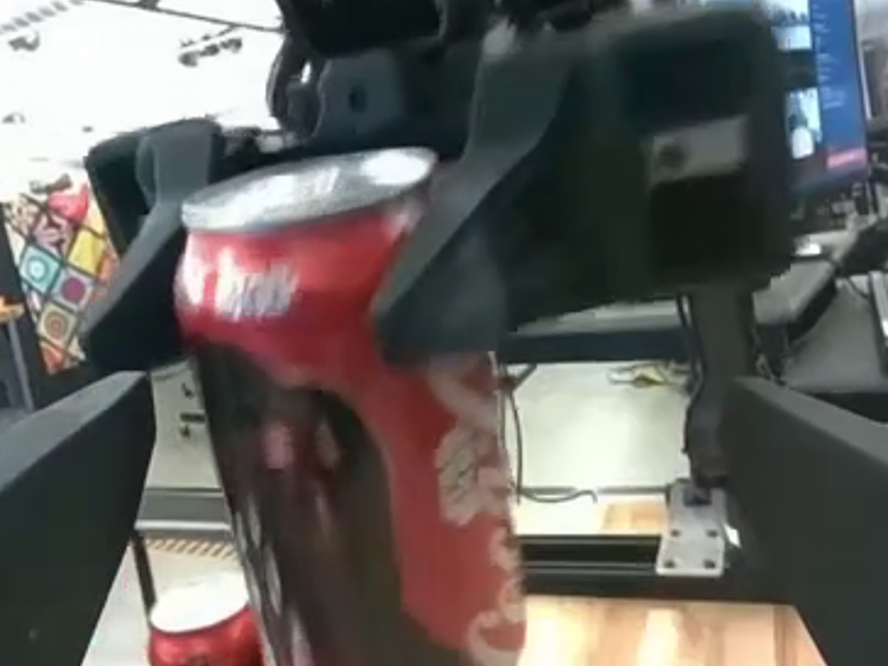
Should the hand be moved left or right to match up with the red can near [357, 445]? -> left
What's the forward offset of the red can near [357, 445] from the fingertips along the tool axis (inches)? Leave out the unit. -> 1.2
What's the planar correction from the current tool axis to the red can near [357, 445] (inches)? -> 0.5 left and 1.0 down
